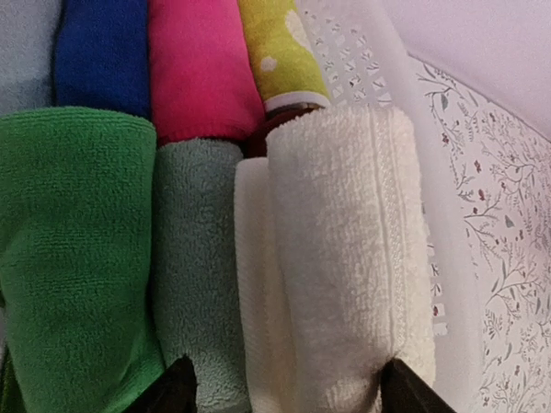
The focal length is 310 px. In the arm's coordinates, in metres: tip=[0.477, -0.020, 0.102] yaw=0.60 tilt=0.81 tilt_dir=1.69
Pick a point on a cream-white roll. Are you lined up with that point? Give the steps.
Cream-white roll: pixel (346, 258)
Where the gripper would land if lowered vertically: (289, 375)
Offset right in the image: about 0.010 m
Offset up in the image: about 0.037 m
Image right, in the arm's axes = (cos(yaw), sin(yaw)) = (cos(0.60), sin(0.60)) = (0.825, 0.565)
Image up, in the arm's axes = (-sin(yaw), cos(yaw)) = (-0.565, 0.825)
Move = offset right * image right + offset up * image up = 0.010 * (0.825, 0.565) + 0.037 * (-0.565, 0.825) = (-0.013, 0.036) m
Target = tip + move = (0.477, -0.020) + (-0.013, 0.036) = (0.464, 0.016) m
Length of the move = sqrt((-0.013)^2 + 0.036^2) = 0.038 m
Lined up (within 0.02 m)? 0.038 >= 0.02, so no
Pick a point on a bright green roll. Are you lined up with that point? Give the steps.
Bright green roll: pixel (71, 258)
Where the gripper would land if lowered vertically: (289, 375)
Offset right in the image: about -0.071 m
Offset up in the image: about 0.035 m
Image right, in the arm's axes = (cos(yaw), sin(yaw)) = (cos(0.60), sin(0.60)) = (0.825, 0.565)
Image up, in the arm's axes = (-sin(yaw), cos(yaw)) = (-0.565, 0.825)
Move = offset right * image right + offset up * image up = -0.071 * (0.825, 0.565) + 0.035 * (-0.565, 0.825) = (-0.078, -0.011) m
Target = tip + move = (0.477, -0.020) + (-0.078, -0.011) = (0.399, -0.031) m
Length of the move = sqrt((-0.078)^2 + (-0.011)^2) = 0.079 m
Lined up (within 0.02 m)? 0.079 >= 0.02, so no
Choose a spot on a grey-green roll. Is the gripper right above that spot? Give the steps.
Grey-green roll: pixel (194, 294)
Where the gripper would land if lowered vertically: (289, 375)
Offset right in the image: about -0.026 m
Offset up in the image: about 0.026 m
Image right, in the arm's axes = (cos(yaw), sin(yaw)) = (cos(0.60), sin(0.60)) = (0.825, 0.565)
Image up, in the arm's axes = (-sin(yaw), cos(yaw)) = (-0.565, 0.825)
Move = offset right * image right + offset up * image up = -0.026 * (0.825, 0.565) + 0.026 * (-0.565, 0.825) = (-0.036, 0.007) m
Target = tip + move = (0.477, -0.020) + (-0.036, 0.007) = (0.441, -0.013) m
Length of the move = sqrt((-0.036)^2 + 0.007^2) = 0.037 m
Lined up (within 0.02 m)? 0.037 >= 0.02, so no
